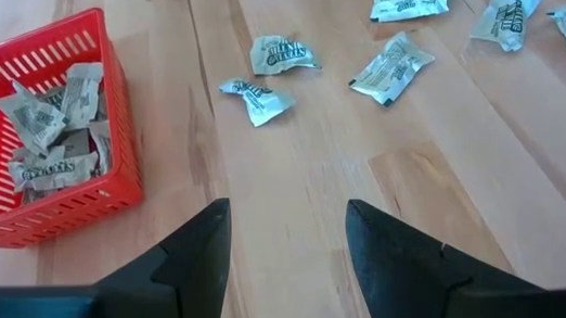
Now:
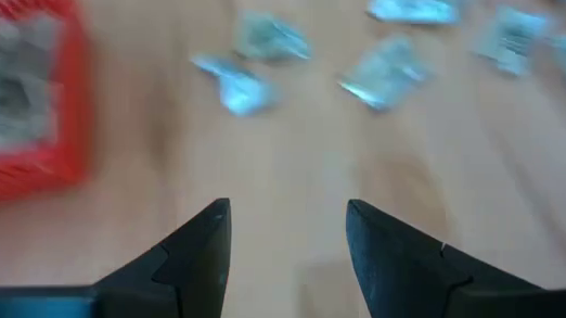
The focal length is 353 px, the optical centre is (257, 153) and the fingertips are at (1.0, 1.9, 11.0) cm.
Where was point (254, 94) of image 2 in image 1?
[274, 107]
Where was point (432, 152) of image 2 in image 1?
[441, 135]
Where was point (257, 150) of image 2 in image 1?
[282, 156]
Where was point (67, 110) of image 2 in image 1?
[117, 142]
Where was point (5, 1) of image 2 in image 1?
[61, 63]
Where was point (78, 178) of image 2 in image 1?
[136, 200]
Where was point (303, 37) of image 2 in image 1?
[310, 49]
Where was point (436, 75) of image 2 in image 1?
[438, 64]
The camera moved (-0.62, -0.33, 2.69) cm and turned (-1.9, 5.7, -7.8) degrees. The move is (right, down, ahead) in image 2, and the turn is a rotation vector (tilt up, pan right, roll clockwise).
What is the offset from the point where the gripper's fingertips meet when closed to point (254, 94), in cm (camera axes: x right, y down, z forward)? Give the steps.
In image 1: (274, 107)
Lens distortion: small
Without the rotation = (274, 107) rotated by (1.9, -5.7, 7.8) degrees = (246, 95)
Disparity in x = 246 − 254 = -8 px, too small to triangulate
Depth by eye ≈ 20.8 cm
Right of the camera = (x − centre x) × depth / focal length = (254 − 257) × 20.8 / 353 = -0.2 cm
Down from the camera = (y − centre y) × depth / focal length = (94 − 153) × 20.8 / 353 = -3.5 cm
From the fingertips = (right, down, depth) − fingertips = (-0.2, -3.5, 20.8) − (1.0, 1.9, 11.0) = (-1.2, -5.4, 9.8) cm
Would the fingertips close on that exact spot? no
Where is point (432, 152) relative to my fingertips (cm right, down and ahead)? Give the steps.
In image 1: (441, 135)
Lens distortion: small
Without the rotation = (441, 135) rotated by (1.9, -5.7, 7.8) degrees = (400, 146)
Disparity in x = 400 − 432 = -32 px
Pixels from centre = 400 − 257 = 143 px
Depth = (focal length × move right − pixels from centre × move ahead) / disparity = (353 × (-0.62) − 143 × 2.69) / (-32) = (-218.86 − 384.67) / (-32) = -603.53 / (-32) = 18.9 cm
Right of the camera = (x − centre x) × depth / focal length = (432 − 257) × 18.9 / 353 = 9.4 cm
Down from the camera = (y − centre y) × depth / focal length = (152 − 153) × 18.9 / 353 = -0.1 cm
From the fingertips = (right, down, depth) − fingertips = (9.4, -0.1, 18.9) − (1.0, 1.9, 11.0) = (8.4, -2.0, 7.9) cm
Would the fingertips close on that exact spot? no
